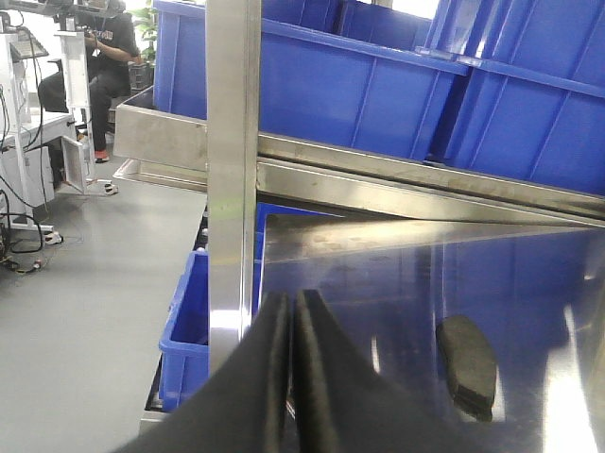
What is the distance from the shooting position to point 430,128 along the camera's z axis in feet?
2.445

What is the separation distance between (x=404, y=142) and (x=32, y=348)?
4.906 ft

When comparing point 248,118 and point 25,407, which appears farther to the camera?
point 25,407

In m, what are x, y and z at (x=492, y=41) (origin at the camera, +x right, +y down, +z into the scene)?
(0.292, -0.241, 0.676)

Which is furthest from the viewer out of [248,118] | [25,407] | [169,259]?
[169,259]

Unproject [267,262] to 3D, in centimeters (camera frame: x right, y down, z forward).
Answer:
(-2.5, 6.1, 50.7)

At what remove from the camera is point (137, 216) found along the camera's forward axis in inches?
101.13

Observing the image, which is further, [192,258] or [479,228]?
[192,258]

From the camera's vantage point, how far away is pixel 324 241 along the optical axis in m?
0.560

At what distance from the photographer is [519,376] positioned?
0.361 metres

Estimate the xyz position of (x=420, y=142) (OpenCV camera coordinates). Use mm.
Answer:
(210, -105, 752)

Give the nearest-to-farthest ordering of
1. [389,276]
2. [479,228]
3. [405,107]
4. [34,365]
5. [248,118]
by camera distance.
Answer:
1. [389,276]
2. [248,118]
3. [479,228]
4. [405,107]
5. [34,365]

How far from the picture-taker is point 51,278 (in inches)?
78.88

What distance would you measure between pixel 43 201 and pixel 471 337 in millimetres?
2488

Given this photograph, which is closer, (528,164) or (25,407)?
(528,164)

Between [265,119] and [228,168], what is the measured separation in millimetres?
156

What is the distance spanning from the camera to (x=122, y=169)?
67.3 centimetres

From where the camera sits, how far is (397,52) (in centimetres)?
67.1

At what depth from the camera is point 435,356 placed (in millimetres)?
374

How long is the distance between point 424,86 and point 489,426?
0.528 m

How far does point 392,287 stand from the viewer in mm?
472

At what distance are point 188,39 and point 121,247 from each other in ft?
5.863

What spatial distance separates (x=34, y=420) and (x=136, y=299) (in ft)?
1.964
